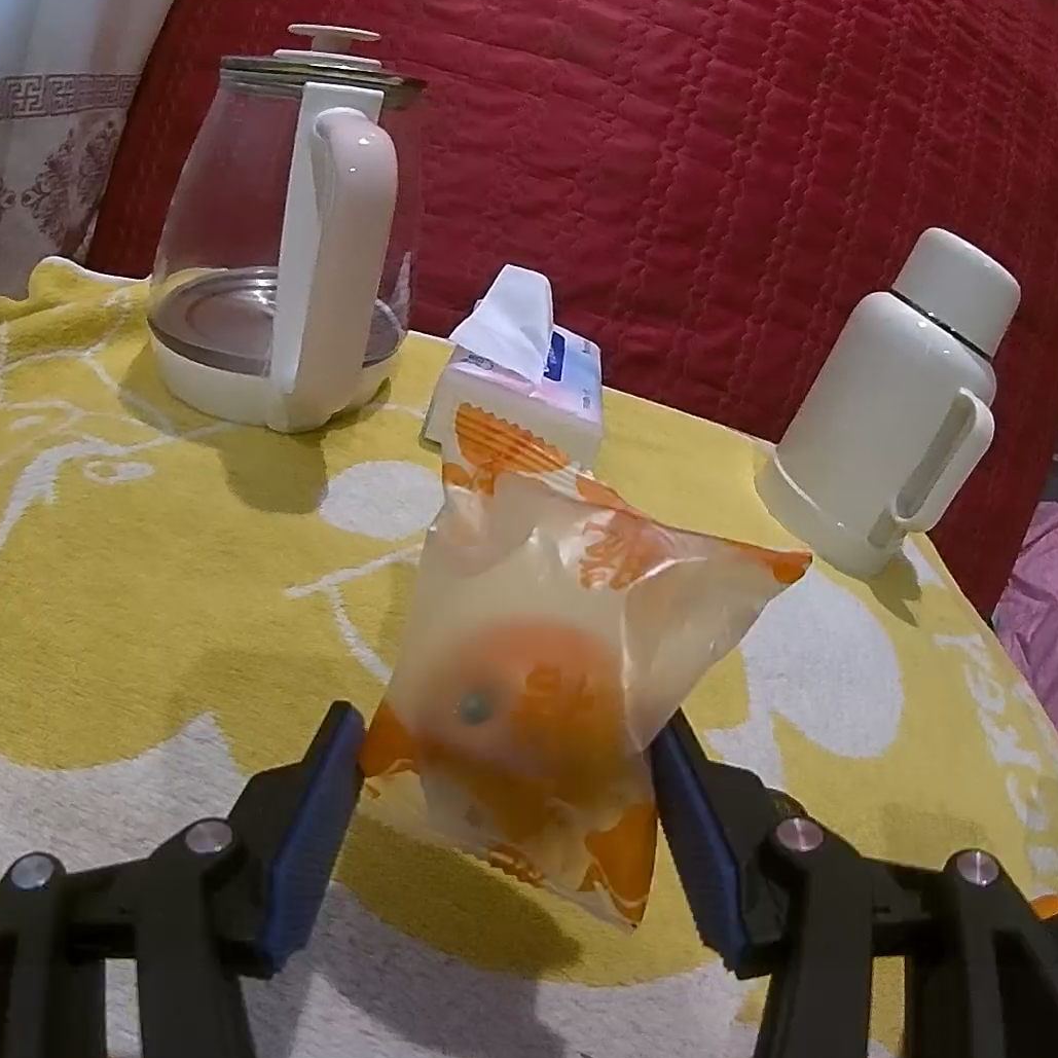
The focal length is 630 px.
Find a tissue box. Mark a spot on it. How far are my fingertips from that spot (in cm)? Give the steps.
Where the fingertips would meet: pixel (503, 715), depth ≈ 13.1 cm
Tissue box: pixel (558, 407), depth ≈ 32.6 cm
Forward = object depth − fingertip depth = 32.6 − 13.1 = 19.5 cm
Right of the fingertips ≈ 2.9 cm
Down from the fingertips ≈ -11.0 cm
Straight-line distance = √(forward² + right² + down²) = √(19.5² + 2.9² + (-11.0)²) = 22.6 cm
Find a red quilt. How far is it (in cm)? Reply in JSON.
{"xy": [706, 101], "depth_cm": 69.2}
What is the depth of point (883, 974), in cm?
16.8
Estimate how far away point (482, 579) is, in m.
0.10
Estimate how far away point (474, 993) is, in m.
0.14
